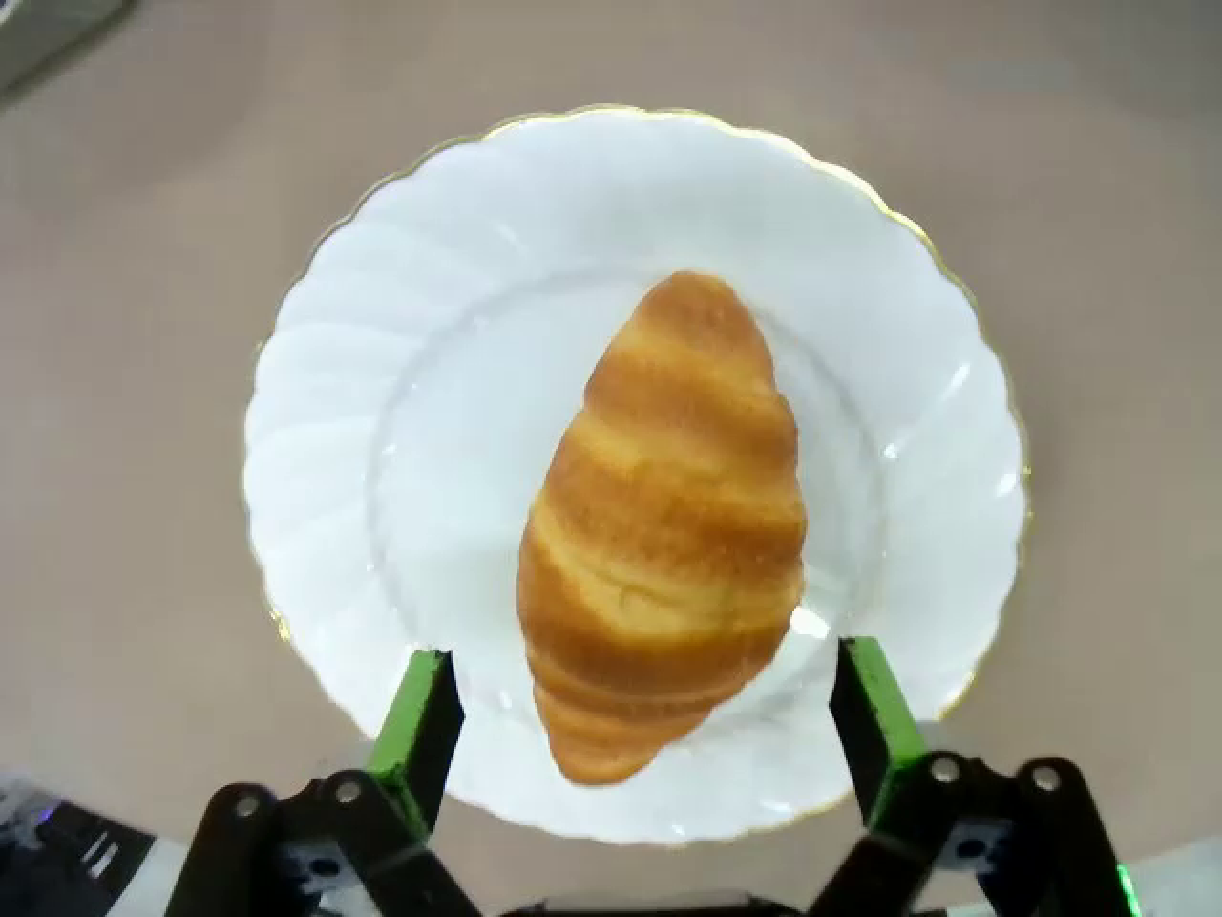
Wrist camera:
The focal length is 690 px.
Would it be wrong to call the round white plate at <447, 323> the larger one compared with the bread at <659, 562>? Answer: no
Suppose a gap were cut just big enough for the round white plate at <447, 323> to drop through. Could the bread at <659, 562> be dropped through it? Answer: yes
